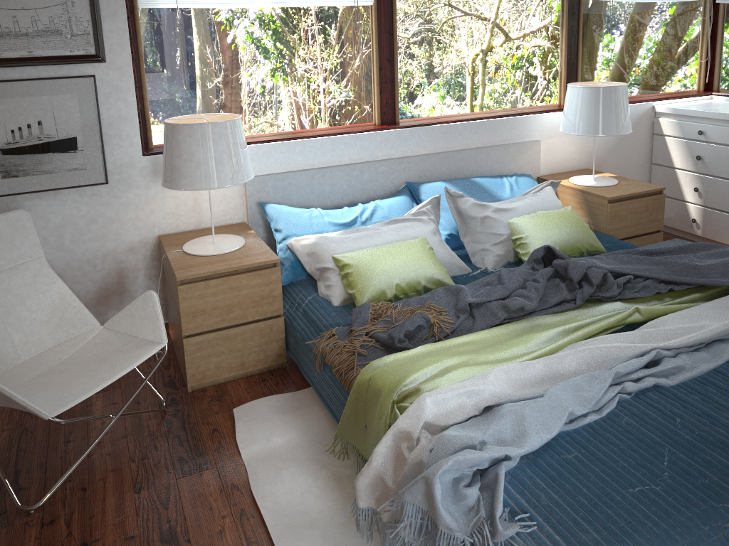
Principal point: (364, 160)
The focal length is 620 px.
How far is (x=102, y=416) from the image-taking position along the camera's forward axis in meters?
2.09

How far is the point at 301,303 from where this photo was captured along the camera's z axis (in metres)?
2.77

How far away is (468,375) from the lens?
6.29ft

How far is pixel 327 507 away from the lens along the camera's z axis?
1.91m

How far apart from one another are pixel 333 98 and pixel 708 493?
2467 mm

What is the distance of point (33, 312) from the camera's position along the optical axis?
2.42m

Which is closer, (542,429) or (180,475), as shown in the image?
(542,429)

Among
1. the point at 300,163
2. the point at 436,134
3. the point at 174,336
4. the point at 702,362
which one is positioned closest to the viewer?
the point at 702,362

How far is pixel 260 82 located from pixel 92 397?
5.44ft

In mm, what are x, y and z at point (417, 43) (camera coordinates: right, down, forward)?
(308, -679, 3608)

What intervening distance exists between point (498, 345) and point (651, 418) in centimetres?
50

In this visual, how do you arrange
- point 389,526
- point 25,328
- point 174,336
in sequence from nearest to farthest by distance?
point 389,526 < point 25,328 < point 174,336

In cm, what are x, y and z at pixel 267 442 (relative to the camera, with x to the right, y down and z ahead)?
(-35, 101, 222)

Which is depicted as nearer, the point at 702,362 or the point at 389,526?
the point at 389,526

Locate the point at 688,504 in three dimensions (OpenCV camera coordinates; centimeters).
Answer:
(78, 83, 149)

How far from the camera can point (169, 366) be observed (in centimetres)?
280

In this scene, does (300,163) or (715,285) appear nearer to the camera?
(715,285)

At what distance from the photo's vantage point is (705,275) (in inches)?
99.4

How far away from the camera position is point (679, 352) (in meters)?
2.12

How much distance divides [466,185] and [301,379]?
1443mm

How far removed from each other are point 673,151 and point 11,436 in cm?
402

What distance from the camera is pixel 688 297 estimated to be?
2465mm

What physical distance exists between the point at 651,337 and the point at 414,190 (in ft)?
5.00
